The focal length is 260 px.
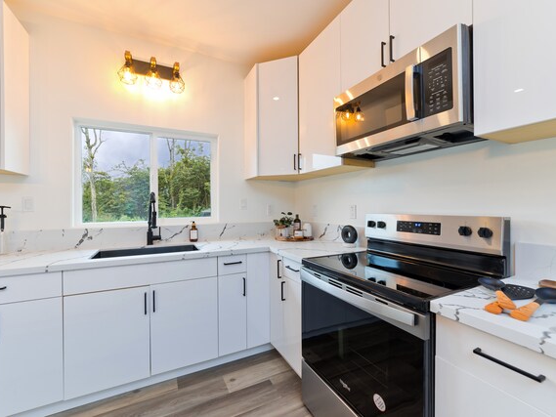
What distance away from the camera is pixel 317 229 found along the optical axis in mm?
2432

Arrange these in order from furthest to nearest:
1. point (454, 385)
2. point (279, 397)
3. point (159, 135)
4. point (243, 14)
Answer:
point (159, 135), point (243, 14), point (279, 397), point (454, 385)

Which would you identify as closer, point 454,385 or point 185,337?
point 454,385

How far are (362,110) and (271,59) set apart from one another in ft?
4.96

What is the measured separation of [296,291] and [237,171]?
138 centimetres

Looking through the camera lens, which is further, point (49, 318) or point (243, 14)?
point (243, 14)

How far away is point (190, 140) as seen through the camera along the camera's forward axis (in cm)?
246

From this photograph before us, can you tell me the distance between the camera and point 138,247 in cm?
203

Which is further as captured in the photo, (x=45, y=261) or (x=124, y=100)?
(x=124, y=100)

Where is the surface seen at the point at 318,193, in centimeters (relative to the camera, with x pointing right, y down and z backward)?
(38, -14, -246)

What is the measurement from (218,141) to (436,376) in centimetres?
231

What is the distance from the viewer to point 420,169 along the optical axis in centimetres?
159

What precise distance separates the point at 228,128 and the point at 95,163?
3.93ft

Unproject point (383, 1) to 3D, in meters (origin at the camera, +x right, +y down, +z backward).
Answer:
(0.56, -1.10, -1.37)

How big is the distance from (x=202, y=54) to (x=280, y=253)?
1990mm

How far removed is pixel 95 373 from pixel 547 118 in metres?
2.43

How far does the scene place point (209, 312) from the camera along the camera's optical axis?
1.82 m

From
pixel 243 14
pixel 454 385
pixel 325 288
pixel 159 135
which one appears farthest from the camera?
pixel 159 135

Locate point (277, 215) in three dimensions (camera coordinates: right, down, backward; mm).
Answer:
(-16, 73, -2708)

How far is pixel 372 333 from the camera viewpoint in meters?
1.06

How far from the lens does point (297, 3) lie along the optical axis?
1814mm

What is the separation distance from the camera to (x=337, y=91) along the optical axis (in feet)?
5.60

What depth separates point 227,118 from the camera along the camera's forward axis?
8.21ft
